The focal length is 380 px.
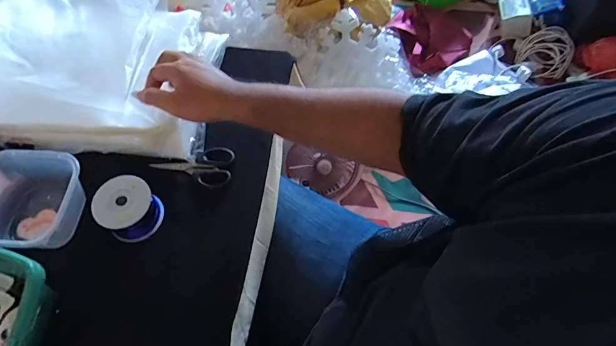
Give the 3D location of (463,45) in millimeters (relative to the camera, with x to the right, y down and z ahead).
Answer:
(570, -467, 1398)

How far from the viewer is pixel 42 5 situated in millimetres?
555

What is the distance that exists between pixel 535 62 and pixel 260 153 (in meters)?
1.20

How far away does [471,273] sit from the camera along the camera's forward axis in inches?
11.10

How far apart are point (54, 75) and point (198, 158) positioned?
0.23 meters

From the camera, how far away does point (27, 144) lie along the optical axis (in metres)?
0.53

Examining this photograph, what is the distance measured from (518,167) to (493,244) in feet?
0.19

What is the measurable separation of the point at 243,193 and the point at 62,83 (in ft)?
0.96

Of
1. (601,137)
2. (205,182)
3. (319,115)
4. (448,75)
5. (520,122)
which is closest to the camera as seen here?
(601,137)

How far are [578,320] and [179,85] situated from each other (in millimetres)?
425

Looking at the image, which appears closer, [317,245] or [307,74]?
[317,245]

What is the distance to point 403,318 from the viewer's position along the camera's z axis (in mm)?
351

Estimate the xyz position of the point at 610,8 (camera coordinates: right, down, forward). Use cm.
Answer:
(94.3, -51.3, 118.6)

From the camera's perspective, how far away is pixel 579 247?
224mm

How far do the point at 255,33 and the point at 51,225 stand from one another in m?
0.89

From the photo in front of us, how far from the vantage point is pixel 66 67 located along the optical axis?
53.1 centimetres

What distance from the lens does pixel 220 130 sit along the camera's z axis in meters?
0.55

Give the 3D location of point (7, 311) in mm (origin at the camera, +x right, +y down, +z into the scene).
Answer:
(-321, 149, 408)

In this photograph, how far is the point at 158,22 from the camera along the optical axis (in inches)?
23.91

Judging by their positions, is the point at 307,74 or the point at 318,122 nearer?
the point at 318,122

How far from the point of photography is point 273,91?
438 millimetres

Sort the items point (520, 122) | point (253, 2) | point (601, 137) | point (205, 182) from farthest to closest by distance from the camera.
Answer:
point (253, 2), point (205, 182), point (520, 122), point (601, 137)

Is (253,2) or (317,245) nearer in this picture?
(317,245)
